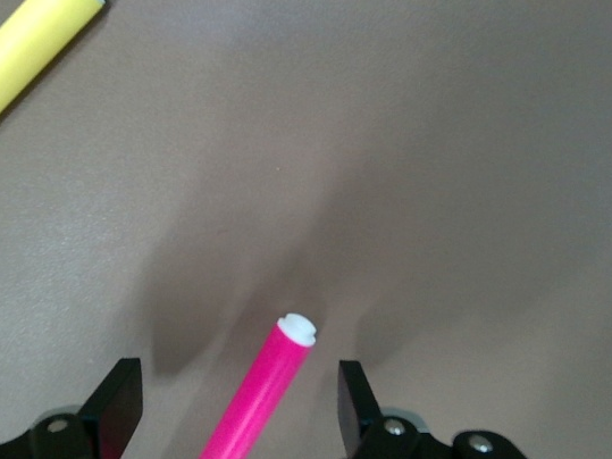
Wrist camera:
Seen from the wrist camera, the magenta pen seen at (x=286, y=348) is offset from the fingertips by 1.5cm right.
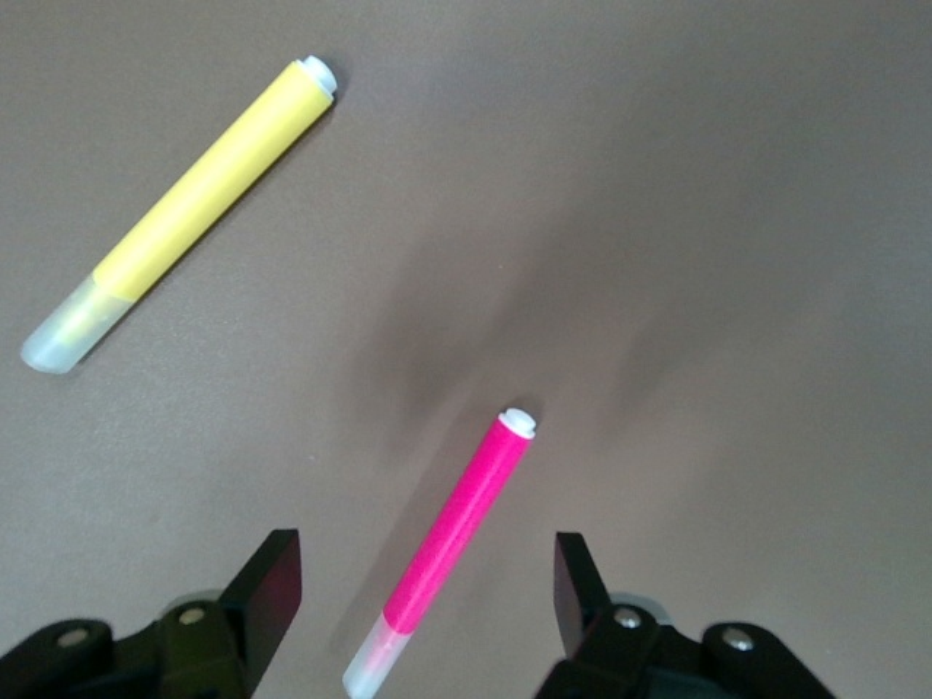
Seen from the wrist camera, the magenta pen seen at (x=510, y=436) is offset from the fingertips by 2.6cm right.
